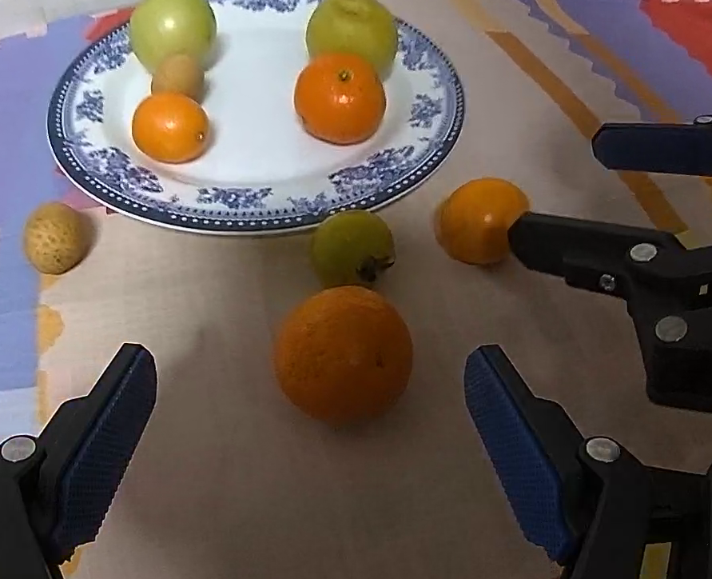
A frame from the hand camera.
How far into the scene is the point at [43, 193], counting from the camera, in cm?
19.0
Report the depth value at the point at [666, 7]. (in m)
0.392
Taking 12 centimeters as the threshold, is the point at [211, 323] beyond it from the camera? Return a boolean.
true
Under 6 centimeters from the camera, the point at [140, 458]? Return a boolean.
false
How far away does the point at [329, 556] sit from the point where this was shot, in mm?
130
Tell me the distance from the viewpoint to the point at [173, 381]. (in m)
0.154
